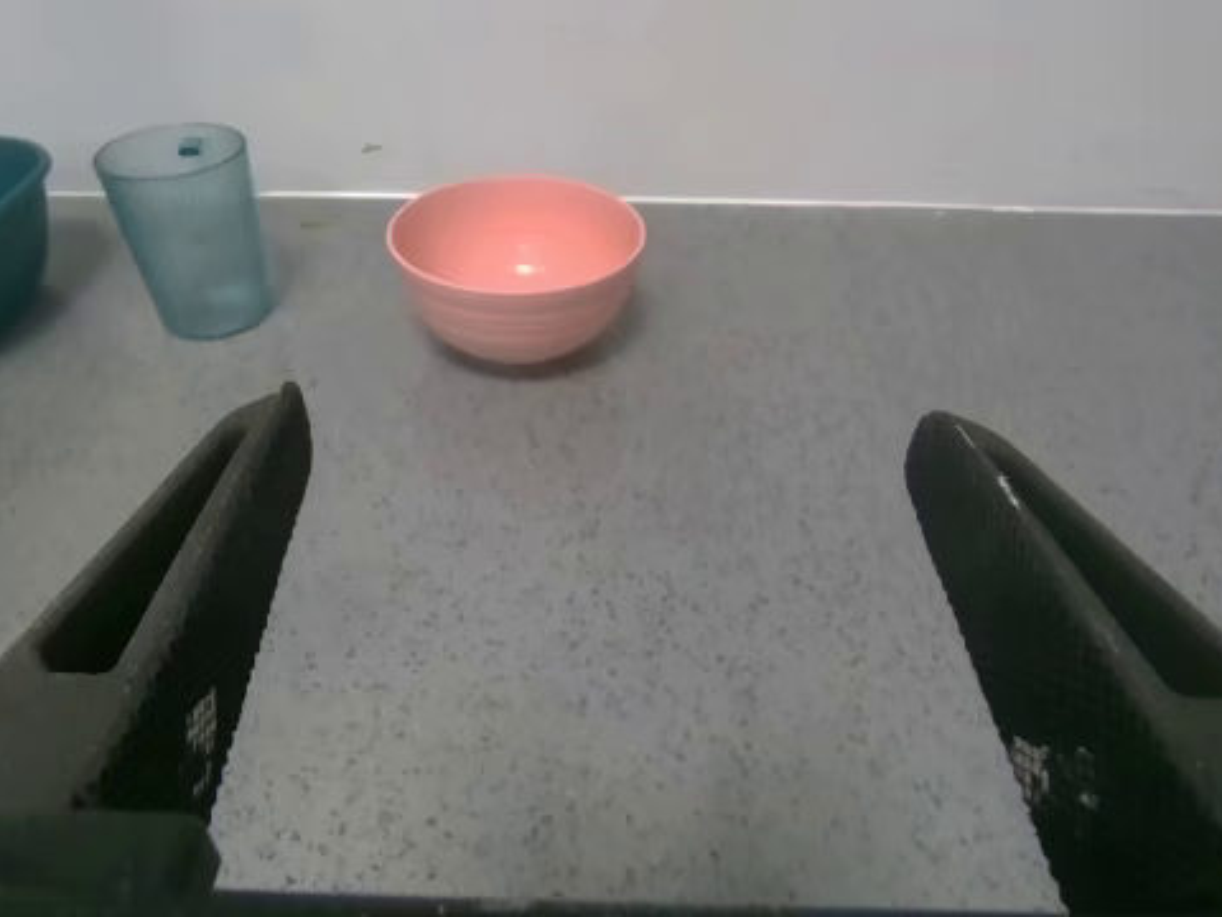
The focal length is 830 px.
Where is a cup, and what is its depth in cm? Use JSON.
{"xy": [207, 276], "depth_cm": 49.4}
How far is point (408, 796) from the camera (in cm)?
29.8
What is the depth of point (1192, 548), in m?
0.384
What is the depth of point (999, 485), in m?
0.100
